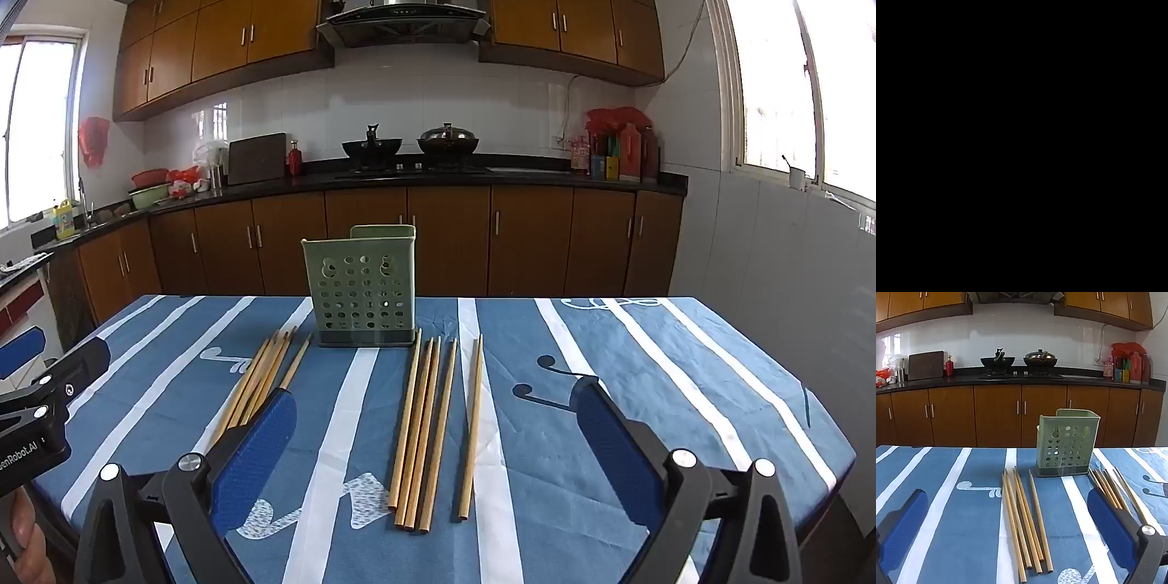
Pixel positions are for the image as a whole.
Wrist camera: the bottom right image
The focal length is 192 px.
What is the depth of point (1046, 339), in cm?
185.2
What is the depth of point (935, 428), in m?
1.555
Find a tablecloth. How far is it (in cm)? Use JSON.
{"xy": [947, 546], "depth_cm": 24.2}
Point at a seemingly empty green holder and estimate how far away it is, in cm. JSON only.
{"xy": [1064, 443], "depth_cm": 39.8}
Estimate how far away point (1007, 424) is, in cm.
157.7
